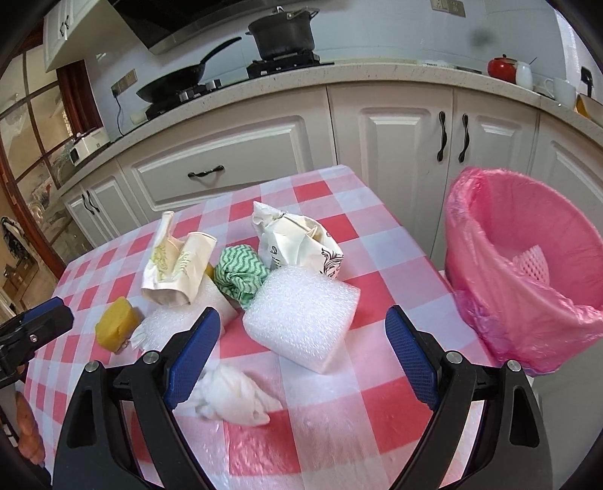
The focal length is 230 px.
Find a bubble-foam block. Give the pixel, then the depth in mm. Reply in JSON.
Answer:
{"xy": [301, 320], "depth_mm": 147}

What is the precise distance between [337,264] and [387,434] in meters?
0.147

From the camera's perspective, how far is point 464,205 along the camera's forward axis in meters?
0.173

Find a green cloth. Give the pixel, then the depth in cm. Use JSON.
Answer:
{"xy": [239, 274], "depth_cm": 21.3}

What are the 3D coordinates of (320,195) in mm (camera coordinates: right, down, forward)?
(28, -86, 365)

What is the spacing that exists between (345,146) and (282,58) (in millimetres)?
386

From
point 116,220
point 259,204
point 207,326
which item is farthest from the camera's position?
point 116,220

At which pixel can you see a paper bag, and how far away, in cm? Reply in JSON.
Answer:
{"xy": [301, 241], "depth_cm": 20.1}

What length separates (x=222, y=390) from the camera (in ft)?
0.419

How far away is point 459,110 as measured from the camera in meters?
0.378

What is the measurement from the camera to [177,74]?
559 millimetres

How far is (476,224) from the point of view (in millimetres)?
152

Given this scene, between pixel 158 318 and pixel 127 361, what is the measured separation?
111mm

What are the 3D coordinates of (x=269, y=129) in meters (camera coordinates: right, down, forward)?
(-0.082, -0.288, 0.506)

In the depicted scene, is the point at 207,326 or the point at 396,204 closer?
the point at 207,326

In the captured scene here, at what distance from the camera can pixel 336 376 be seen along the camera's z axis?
0.164 meters

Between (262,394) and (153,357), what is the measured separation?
0.106 m

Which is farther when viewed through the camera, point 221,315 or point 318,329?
point 221,315

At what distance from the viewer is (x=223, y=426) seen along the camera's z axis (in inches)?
5.56

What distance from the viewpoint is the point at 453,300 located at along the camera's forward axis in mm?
187

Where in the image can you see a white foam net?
(531,259)

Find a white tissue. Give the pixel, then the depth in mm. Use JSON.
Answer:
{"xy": [237, 395], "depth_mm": 129}
